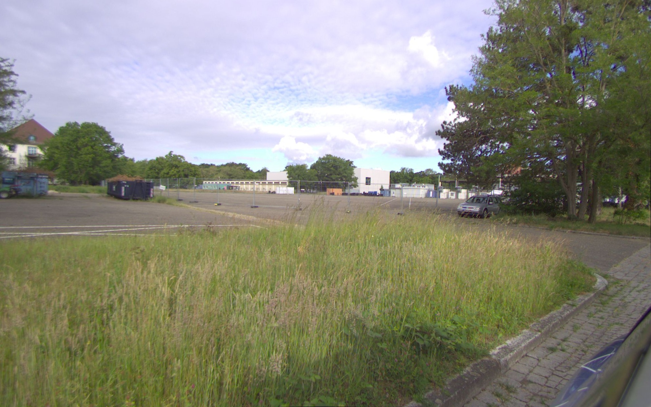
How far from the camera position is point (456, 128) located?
2237cm

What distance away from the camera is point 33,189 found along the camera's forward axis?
78.2ft

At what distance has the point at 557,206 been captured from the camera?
61.9 ft

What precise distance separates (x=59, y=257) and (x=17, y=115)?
24034 millimetres

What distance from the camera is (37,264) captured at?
4.13 metres

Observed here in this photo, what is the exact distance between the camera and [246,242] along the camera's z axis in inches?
254

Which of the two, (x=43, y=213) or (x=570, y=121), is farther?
(x=570, y=121)

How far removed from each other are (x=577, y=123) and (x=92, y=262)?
1875 centimetres

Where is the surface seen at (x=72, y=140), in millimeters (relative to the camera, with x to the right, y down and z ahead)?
(-46545, -10685, 62951)

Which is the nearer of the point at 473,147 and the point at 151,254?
the point at 151,254

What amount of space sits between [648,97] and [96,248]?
17513 mm

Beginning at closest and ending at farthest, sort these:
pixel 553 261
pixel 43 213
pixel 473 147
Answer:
pixel 553 261, pixel 43 213, pixel 473 147

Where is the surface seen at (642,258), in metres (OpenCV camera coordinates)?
(8.62, 1.51, 9.04)

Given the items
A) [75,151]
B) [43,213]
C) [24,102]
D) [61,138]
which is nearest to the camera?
[43,213]

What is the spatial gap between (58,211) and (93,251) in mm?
12016

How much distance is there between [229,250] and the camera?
17.7 ft

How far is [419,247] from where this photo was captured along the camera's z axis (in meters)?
5.38

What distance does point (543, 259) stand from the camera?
575 cm

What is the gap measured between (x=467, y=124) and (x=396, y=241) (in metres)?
19.6

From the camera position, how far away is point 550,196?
1853cm

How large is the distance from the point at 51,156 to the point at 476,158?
8410cm

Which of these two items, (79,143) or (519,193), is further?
(79,143)

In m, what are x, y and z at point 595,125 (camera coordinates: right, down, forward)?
(11.93, -3.09, 14.63)
